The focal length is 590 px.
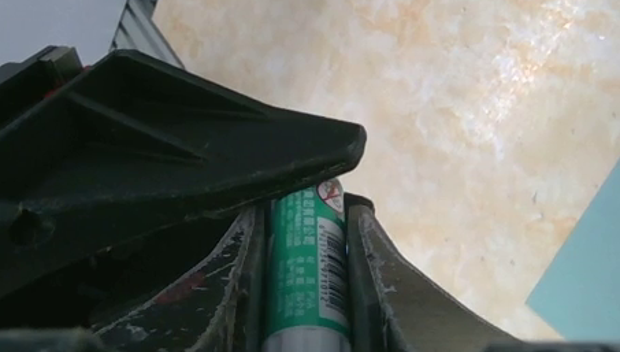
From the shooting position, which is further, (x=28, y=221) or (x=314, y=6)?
(x=314, y=6)

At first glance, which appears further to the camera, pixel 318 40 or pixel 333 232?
pixel 318 40

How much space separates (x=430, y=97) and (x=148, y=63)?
0.993ft

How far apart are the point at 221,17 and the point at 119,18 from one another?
23.4 centimetres

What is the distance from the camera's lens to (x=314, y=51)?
1.732 ft

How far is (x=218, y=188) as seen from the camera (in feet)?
0.46

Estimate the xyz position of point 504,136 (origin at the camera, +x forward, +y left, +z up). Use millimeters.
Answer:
(394, -131, 27)

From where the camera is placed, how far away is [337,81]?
1.667 feet

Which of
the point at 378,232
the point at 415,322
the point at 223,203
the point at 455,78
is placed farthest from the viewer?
the point at 455,78

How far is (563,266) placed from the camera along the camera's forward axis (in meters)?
0.37

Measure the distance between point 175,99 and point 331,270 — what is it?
7.4 centimetres

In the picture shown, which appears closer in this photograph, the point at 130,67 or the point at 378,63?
the point at 130,67

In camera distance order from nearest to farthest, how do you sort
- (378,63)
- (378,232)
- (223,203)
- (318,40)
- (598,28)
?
(378,232)
(223,203)
(598,28)
(378,63)
(318,40)

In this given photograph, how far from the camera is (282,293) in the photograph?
0.398ft

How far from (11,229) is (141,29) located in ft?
2.23

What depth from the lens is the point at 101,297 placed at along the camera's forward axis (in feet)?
0.53

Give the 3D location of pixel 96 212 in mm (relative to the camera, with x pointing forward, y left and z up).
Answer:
(133, 47, -8)

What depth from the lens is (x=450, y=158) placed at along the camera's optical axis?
0.43m

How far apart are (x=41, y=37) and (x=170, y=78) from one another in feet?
2.22

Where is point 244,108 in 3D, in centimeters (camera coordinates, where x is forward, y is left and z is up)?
(16.2, 1.8, 1.8)

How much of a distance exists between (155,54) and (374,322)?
0.71 metres

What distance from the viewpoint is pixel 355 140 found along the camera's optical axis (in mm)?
149

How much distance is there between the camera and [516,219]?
39.0 centimetres
